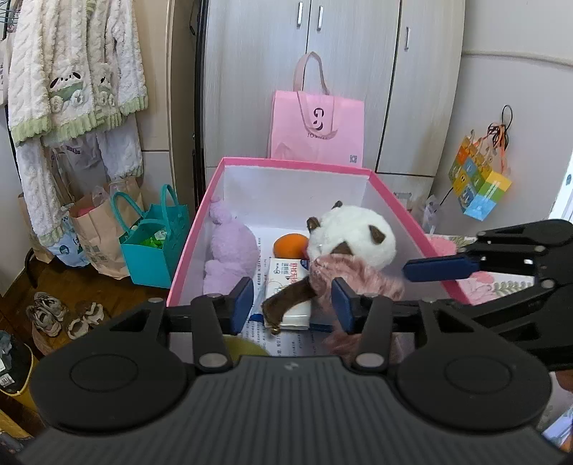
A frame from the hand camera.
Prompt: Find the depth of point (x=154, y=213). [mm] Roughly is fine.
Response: about 979 mm

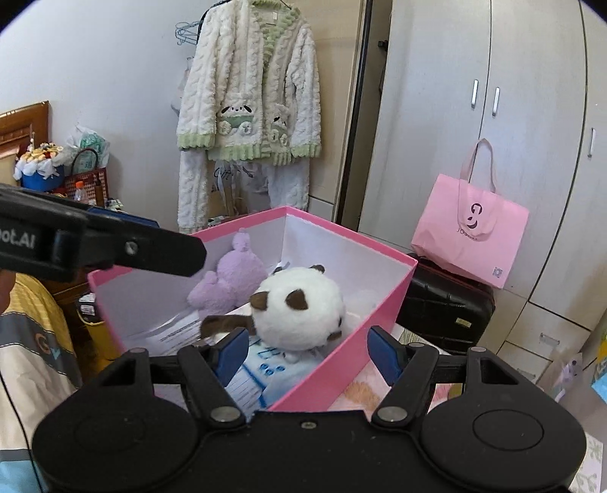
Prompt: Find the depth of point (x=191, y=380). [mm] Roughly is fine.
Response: about 68 mm

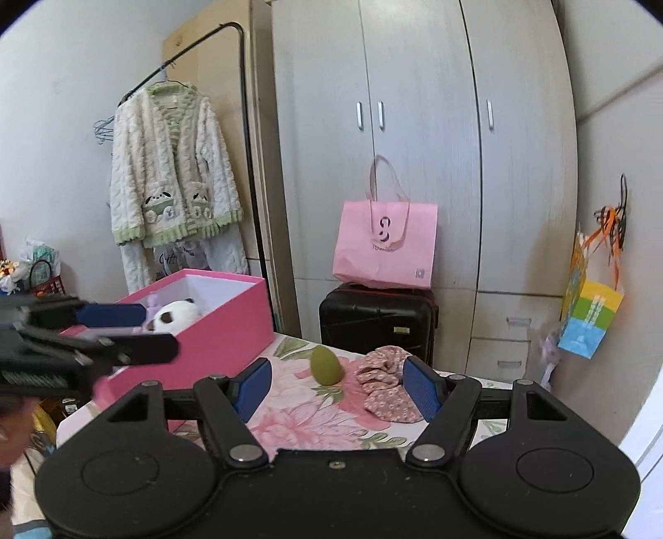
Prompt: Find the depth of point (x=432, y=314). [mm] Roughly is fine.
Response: about 905 mm

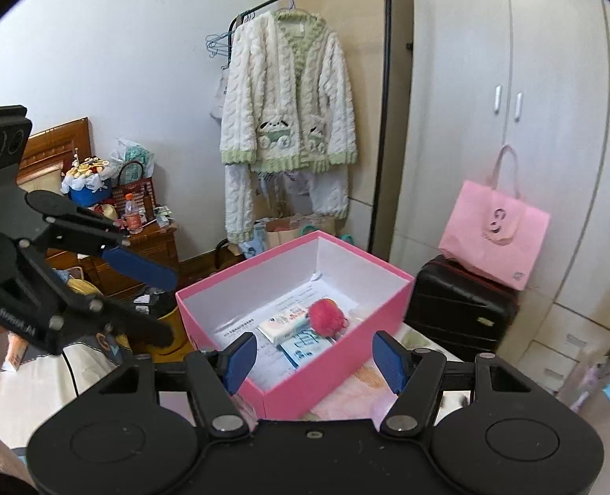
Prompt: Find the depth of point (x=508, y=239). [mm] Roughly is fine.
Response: about 734 mm

